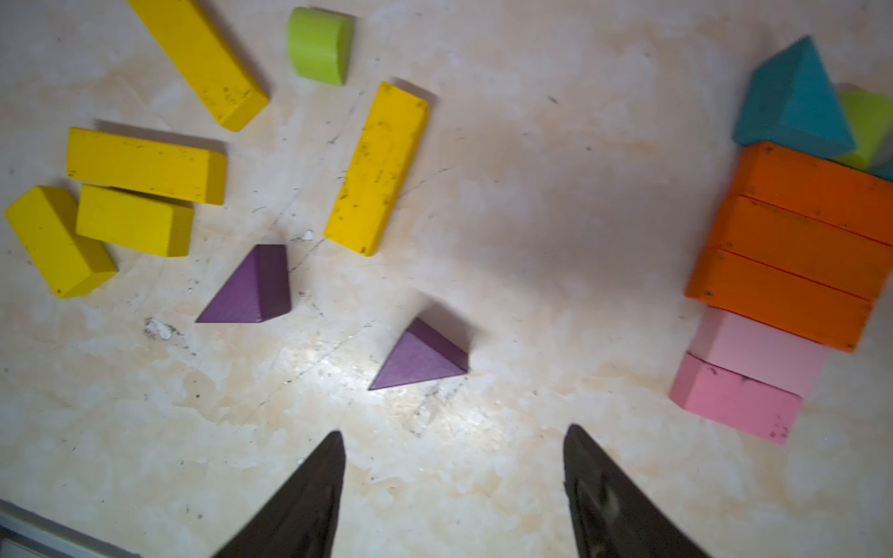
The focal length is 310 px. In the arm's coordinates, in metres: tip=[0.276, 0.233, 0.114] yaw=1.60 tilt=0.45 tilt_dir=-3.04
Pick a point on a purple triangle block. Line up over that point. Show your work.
Purple triangle block: pixel (252, 297)
Where the gripper would land: (452, 372)
Gap right in the image ≈ -0.115 m
Gap up in the image ≈ 0.038 m
Image right, in the arm's axes = (cos(yaw), sin(yaw)) = (cos(1.60), sin(1.60)) = (-0.029, 1.000)
Image up, in the arm's axes = (-sin(yaw), cos(yaw)) = (-1.000, -0.029)
Move = gap right × image right + gap up × image up = -0.115 × (-0.029, 1.000) + 0.038 × (-1.000, -0.029) = (-0.035, -0.116) m
Goal = tip + move = (0.276, 0.233) + (-0.035, -0.116) = (0.241, 0.117) m
Distance to move = √((-0.035)² + (-0.116)²) = 0.121 m
Already lined up (within 0.02 m)? 0.121 ≥ 0.02, so no
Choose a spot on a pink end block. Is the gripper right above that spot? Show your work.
Pink end block: pixel (717, 394)
Where the gripper would land: (452, 372)
Gap right in the image ≈ 0.153 m
Gap up in the image ≈ -0.013 m
Image right, in the arm's axes = (cos(yaw), sin(yaw)) = (cos(1.60), sin(1.60)) = (-0.029, 1.000)
Image up, in the arm's axes = (-sin(yaw), cos(yaw)) = (-1.000, -0.029)
Move = gap right × image right + gap up × image up = 0.153 × (-0.029, 1.000) + (-0.013) × (-1.000, -0.029) = (0.009, 0.153) m
Goal = tip + move = (0.276, 0.233) + (0.009, 0.153) = (0.285, 0.386) m
Distance to move = √(0.009² + 0.153²) = 0.153 m
Lined up (within 0.02 m)? 0.153 ≥ 0.02, so no
